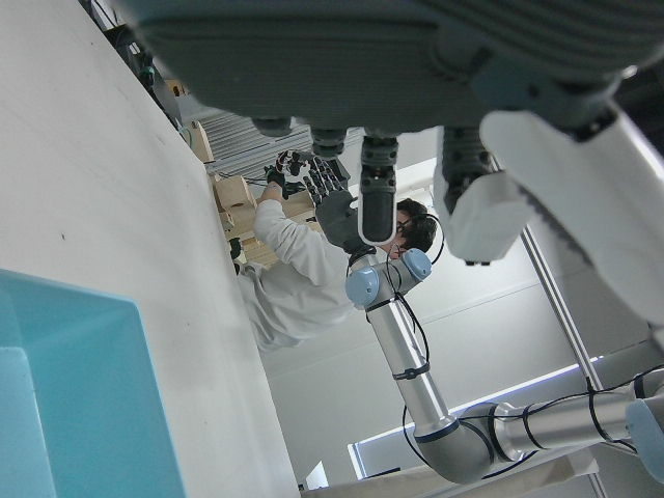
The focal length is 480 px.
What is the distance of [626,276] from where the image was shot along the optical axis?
0.094m

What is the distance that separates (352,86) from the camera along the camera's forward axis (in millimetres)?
93

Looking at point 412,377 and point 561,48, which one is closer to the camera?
point 561,48

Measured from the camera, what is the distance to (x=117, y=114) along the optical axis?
2.917ft

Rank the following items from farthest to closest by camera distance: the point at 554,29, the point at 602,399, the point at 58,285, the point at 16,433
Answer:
the point at 602,399, the point at 16,433, the point at 58,285, the point at 554,29

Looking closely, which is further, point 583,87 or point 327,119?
point 327,119

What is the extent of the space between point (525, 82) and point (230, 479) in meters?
0.905

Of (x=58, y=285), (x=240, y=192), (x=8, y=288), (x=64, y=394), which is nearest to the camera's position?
(x=8, y=288)

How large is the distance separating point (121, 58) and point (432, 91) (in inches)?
44.31

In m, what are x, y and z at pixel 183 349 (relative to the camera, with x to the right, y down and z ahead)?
(-0.260, 0.177, 0.828)

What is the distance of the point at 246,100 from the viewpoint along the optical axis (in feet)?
0.319

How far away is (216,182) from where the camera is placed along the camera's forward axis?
5.358 feet

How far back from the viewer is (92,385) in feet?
1.336

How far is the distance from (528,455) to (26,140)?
1035mm

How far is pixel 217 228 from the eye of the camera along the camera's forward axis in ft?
4.887

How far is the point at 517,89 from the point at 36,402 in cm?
46.0

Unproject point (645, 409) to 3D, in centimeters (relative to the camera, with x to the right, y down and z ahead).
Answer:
(45.3, 23.6, 69.2)

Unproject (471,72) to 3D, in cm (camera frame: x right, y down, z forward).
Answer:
(2.5, -3.1, 8.6)

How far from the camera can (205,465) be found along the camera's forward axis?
2.458 ft

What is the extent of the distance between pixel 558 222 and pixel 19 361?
0.449 meters

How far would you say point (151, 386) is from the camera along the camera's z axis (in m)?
0.405

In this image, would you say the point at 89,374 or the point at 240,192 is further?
the point at 240,192

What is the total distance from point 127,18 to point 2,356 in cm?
40.3
